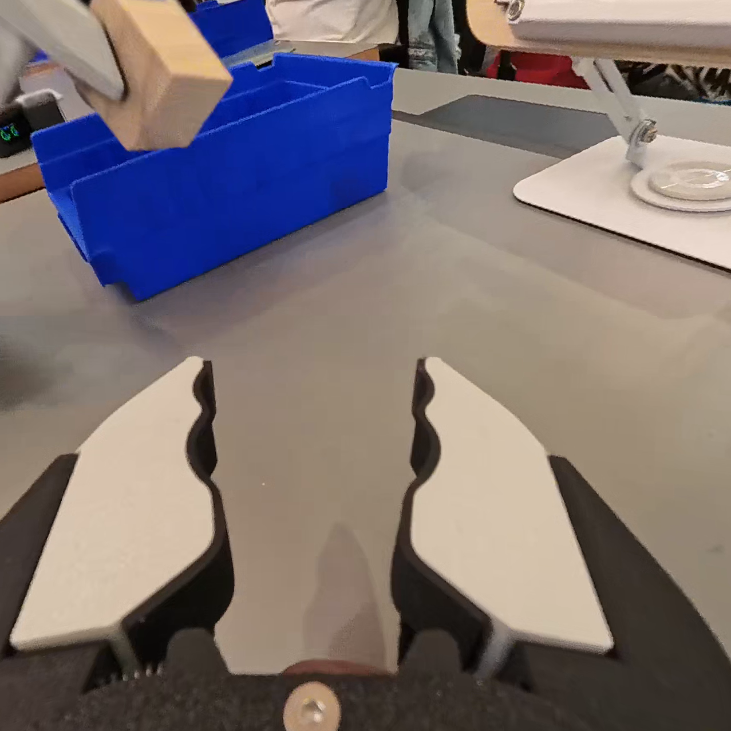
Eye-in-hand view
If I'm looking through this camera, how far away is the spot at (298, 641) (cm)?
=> Roughly 17.0 cm.
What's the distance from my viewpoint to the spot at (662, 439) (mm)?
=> Roughly 228 mm.
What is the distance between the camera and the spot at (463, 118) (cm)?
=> Roughly 61.0 cm.
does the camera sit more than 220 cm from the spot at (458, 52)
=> No.
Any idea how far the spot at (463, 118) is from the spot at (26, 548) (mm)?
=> Roughly 659 mm.
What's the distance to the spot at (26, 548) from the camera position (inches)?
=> Roughly 2.5 in.
